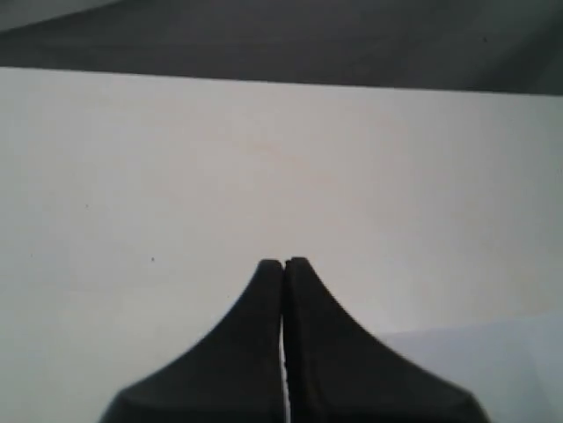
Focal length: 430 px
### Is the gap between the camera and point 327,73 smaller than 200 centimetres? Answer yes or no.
Yes.

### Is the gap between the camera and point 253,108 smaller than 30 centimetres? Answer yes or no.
No.

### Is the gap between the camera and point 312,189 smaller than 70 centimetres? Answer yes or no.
Yes.

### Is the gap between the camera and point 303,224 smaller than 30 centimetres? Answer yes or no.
No.

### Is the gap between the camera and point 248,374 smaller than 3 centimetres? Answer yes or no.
No.

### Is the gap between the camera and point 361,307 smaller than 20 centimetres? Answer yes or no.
No.

